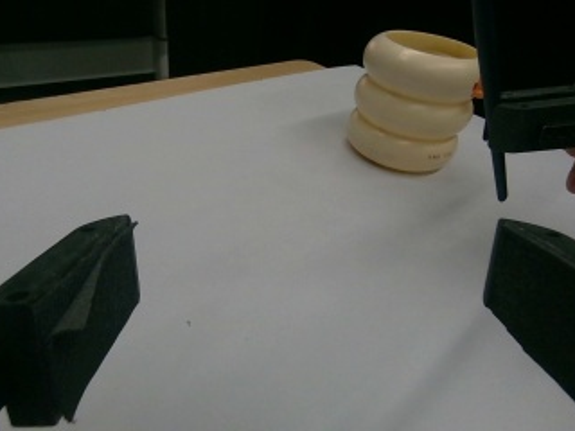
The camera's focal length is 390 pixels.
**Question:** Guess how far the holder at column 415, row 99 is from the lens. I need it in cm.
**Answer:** About 31.2 centimeters

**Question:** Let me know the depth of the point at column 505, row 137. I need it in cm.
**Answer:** About 19.2 centimeters

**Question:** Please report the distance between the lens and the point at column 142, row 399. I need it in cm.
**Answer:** About 16.3 centimeters

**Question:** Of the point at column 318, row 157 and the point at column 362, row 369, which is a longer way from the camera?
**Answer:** The point at column 318, row 157

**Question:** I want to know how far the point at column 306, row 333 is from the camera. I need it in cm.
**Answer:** About 20.4 centimeters

